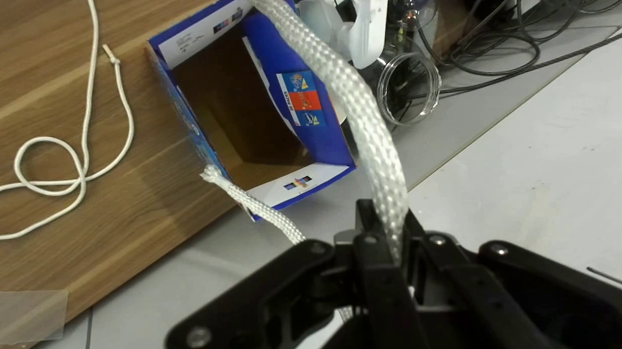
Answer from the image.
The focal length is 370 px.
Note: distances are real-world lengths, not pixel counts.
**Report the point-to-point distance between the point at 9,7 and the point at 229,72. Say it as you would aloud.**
twenty-nine centimetres

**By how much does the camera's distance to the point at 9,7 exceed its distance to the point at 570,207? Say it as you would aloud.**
seven centimetres

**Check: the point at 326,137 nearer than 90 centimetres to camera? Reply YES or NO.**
YES

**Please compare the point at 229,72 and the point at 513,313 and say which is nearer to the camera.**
the point at 513,313

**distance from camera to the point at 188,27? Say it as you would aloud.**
thirty-eight centimetres

